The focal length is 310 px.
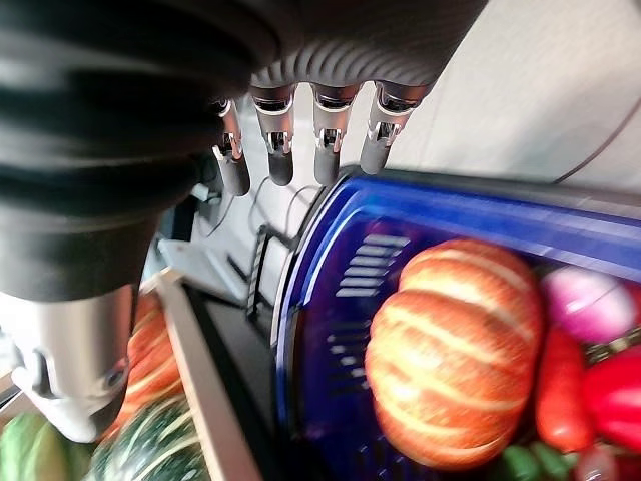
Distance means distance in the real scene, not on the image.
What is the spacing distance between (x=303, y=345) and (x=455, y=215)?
19.5 centimetres

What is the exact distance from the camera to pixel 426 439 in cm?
25.5

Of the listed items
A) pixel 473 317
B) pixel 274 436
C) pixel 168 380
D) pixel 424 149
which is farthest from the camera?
pixel 424 149

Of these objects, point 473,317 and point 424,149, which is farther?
point 424,149

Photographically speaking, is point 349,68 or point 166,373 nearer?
point 349,68

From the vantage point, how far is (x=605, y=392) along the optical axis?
23.3cm

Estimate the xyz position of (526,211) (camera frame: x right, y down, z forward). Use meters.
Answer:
(0.136, -0.026, 0.196)

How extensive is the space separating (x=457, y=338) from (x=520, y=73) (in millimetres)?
465

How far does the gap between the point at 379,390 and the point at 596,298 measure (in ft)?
0.635

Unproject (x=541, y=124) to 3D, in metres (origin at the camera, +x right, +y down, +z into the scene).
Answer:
(0.337, -0.185, 0.453)

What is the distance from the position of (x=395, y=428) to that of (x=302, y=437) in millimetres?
98

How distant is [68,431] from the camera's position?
2.61 inches

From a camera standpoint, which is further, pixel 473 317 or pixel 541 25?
pixel 541 25

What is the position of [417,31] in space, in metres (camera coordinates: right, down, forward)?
(0.026, -0.051, 0.073)

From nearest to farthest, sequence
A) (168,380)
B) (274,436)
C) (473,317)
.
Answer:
(473,317) → (274,436) → (168,380)

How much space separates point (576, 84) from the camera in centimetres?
42.8

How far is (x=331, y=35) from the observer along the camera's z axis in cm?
6.9

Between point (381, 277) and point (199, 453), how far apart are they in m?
0.248

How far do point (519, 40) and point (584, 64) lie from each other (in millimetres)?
107

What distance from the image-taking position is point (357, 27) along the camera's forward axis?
6.8 centimetres

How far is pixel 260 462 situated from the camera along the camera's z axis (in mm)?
283

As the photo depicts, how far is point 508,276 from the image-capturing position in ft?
0.878

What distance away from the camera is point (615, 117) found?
394 millimetres
